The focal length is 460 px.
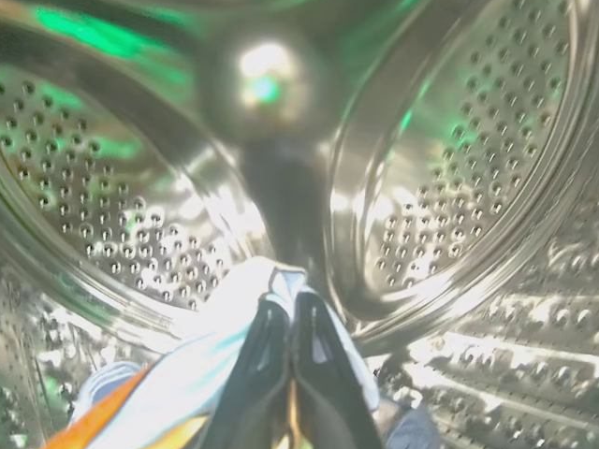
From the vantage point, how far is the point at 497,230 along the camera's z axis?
1.226 feet

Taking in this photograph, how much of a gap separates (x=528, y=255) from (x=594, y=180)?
74 millimetres

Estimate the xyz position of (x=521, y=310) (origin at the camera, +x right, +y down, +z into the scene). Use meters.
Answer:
(0.167, 0.065, 0.344)

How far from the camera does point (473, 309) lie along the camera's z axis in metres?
0.38

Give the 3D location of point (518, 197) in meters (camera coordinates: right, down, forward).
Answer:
(0.173, -0.021, 0.359)

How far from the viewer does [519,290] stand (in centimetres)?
35.3

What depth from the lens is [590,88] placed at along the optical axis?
1.031ft

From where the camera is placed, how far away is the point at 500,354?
33.5 centimetres

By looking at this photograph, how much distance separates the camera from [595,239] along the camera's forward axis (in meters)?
0.31

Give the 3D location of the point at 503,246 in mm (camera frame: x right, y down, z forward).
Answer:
(166, 18, 373)

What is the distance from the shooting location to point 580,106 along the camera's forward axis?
321 millimetres

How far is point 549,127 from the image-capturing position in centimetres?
33.5

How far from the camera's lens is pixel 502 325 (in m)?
0.35
